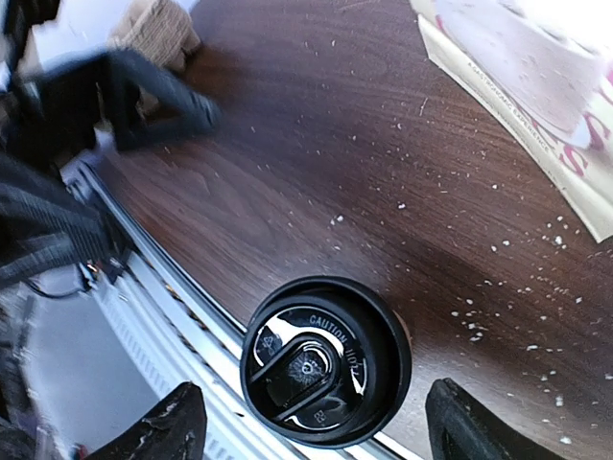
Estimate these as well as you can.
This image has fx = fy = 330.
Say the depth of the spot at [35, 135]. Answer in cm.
11.4 centimeters.

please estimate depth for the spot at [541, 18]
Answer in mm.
81 millimeters.

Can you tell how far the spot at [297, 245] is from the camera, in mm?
273 millimeters.

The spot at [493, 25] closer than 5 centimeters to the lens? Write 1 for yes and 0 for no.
0

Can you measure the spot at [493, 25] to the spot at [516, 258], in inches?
5.9 inches.

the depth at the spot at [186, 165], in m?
0.365 meters.

